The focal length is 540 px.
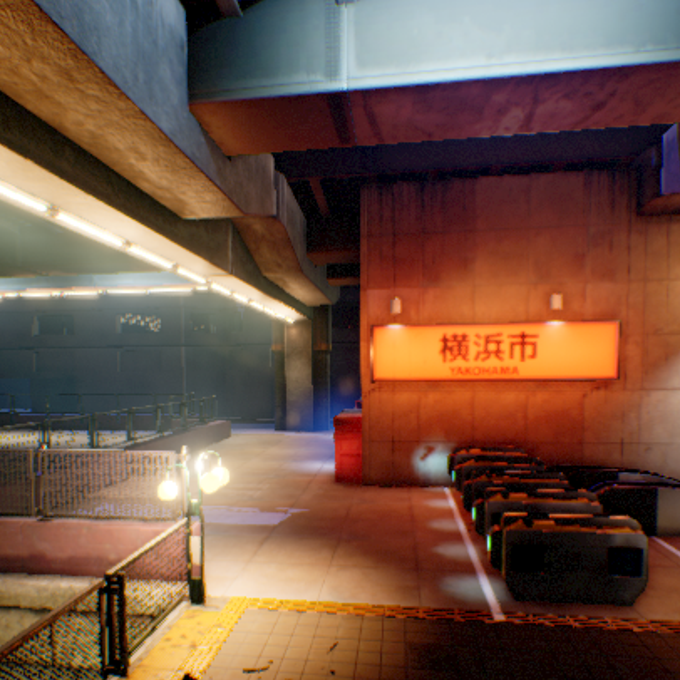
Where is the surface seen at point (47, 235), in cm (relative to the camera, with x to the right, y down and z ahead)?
(-1147, -396, 2115)

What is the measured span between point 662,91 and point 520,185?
6909mm

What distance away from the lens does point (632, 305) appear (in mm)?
15346

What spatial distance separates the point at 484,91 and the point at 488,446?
983 centimetres

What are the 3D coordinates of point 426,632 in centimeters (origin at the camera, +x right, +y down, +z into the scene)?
(113, 385, 666)

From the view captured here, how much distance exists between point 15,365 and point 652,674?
48753 millimetres

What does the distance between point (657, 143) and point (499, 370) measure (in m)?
7.33

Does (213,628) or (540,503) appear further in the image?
(540,503)

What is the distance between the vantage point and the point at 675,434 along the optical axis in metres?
15.0

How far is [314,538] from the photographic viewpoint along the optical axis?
34.7 ft

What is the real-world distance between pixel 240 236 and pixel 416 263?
5.31m

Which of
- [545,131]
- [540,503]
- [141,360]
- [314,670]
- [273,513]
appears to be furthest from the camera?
[141,360]

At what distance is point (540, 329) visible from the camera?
15.4 metres

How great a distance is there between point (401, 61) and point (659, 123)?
16.0 feet

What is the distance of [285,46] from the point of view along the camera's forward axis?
346 inches

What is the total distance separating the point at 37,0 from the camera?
5.23 m

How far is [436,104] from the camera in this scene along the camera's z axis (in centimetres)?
916

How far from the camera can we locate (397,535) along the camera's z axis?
1082 centimetres

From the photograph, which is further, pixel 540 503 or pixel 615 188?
pixel 615 188

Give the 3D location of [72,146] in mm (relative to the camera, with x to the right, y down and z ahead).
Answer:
(-3924, -2769, 8089)

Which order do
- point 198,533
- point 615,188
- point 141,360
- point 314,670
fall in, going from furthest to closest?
point 141,360, point 615,188, point 198,533, point 314,670

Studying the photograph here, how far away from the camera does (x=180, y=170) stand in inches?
365

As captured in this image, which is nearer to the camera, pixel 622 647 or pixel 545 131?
pixel 622 647
